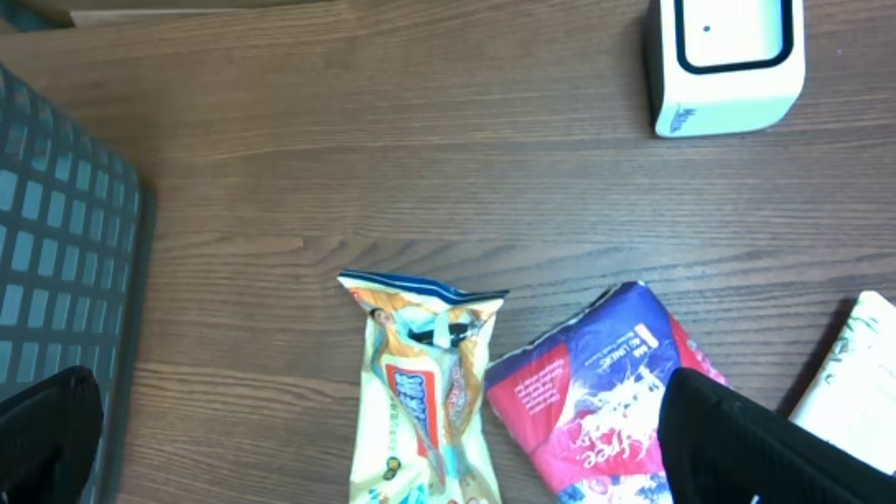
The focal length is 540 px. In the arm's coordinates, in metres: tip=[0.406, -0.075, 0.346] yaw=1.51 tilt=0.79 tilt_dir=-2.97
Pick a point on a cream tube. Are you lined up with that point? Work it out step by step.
Cream tube: at (847, 406)
Going straight down, the gripper lands at: (462, 385)
Gap right in the picture: about 0.236 m
Gap up in the picture: about -0.011 m
Picture right, in the arm's axes = (cos(yaw), sin(yaw)) = (cos(1.51), sin(1.51)) = (0.061, 0.998)
Picture up, in the arm's axes = (-sin(yaw), cos(yaw)) = (-0.998, 0.061)
Move = gap right * picture right + gap up * picture up = 0.236 * (0.061, 0.998) + (-0.011) * (-0.998, 0.061) = (0.025, 0.235) m
New position = tip + move = (0.406, -0.075) + (0.025, 0.235) = (0.431, 0.160) m
Distance to move = sqrt(0.025^2 + 0.235^2) = 0.236 m
Lined up (within 0.02 m)? 0.236 >= 0.02, so no
